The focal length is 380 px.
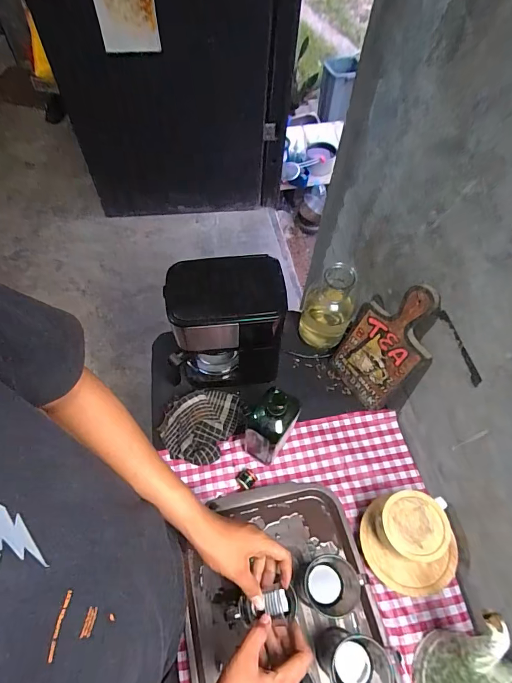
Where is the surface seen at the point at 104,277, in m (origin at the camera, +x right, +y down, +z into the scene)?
(-0.765, -0.322, 1.890)

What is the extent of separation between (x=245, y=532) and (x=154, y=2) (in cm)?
148.5

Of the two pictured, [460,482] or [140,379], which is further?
[140,379]

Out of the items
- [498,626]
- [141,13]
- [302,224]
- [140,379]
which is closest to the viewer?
[498,626]

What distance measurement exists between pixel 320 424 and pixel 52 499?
60.8cm

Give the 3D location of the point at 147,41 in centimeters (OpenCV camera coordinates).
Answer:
(-36.4, -99.4, 128.6)

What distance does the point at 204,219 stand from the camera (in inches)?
84.51

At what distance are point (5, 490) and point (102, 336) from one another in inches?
60.52

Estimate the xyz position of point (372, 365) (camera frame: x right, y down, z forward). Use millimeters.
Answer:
(224, 48, 756)

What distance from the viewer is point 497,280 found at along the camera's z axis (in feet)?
1.662

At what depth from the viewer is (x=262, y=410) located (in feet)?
2.011

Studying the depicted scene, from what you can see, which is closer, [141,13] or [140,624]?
[140,624]

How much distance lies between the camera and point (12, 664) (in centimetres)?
19.5

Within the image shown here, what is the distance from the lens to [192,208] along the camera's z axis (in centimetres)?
216.9

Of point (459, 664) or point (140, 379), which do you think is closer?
point (459, 664)

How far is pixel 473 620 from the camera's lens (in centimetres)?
62.6

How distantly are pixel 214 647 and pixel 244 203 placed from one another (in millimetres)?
2053

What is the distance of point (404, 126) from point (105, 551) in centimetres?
76.1

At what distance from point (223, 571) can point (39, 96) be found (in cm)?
257.8

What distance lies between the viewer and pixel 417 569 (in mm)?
627

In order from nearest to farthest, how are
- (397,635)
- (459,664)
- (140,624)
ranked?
1. (140,624)
2. (459,664)
3. (397,635)

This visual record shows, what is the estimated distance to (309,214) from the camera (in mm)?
2414

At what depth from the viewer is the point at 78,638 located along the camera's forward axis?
0.817 ft
